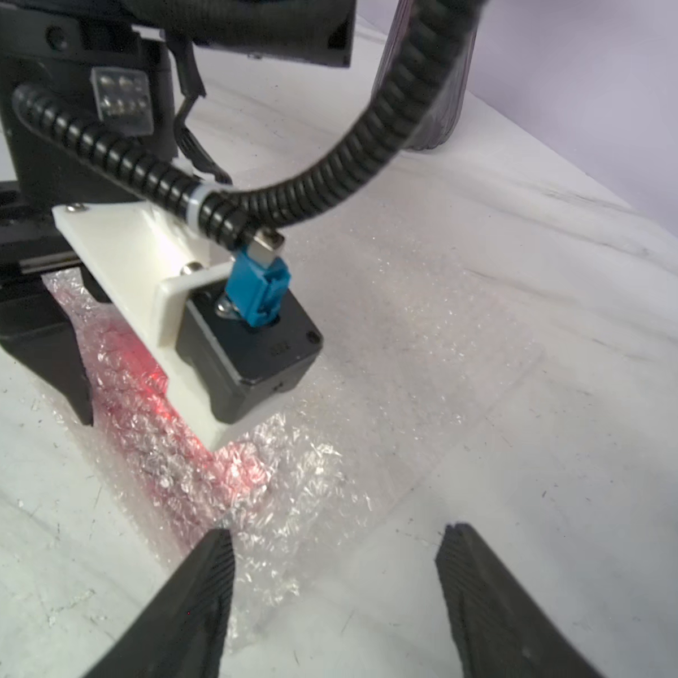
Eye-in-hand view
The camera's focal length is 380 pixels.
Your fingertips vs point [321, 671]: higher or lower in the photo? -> higher
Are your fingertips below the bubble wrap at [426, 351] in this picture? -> yes
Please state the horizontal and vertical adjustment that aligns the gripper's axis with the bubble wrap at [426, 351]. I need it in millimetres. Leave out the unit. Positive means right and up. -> [+70, -60]
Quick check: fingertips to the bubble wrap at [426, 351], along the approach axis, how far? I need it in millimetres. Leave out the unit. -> 203
